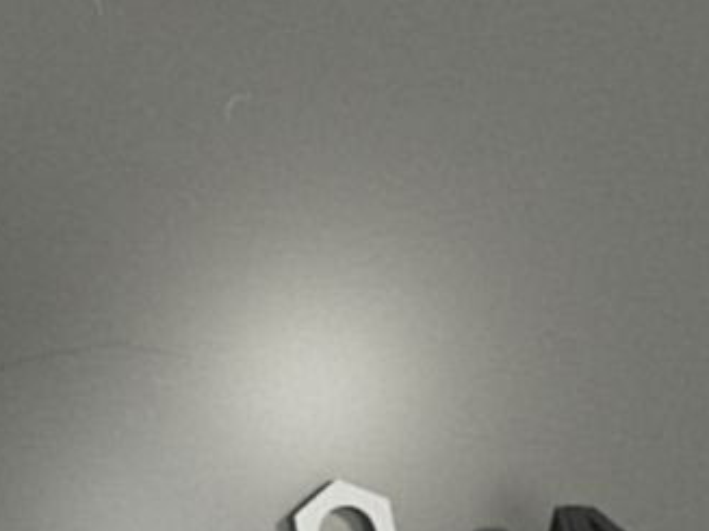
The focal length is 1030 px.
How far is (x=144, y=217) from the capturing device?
0.487 ft

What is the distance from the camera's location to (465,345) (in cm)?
15.6

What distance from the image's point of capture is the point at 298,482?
0.14 m

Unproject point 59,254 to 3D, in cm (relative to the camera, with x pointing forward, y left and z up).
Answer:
(14.4, 4.2, 0.2)

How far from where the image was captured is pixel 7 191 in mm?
144

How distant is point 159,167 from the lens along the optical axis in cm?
15.1

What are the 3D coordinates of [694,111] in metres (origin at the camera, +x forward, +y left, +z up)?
(0.177, -0.055, 0.025)

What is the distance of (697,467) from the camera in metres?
0.16

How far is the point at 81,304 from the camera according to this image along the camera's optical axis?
14.3 cm

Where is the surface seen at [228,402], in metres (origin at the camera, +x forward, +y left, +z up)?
(0.145, 0.018, -0.019)

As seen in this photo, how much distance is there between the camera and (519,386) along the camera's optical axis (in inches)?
6.17

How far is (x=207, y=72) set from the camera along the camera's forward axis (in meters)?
0.16
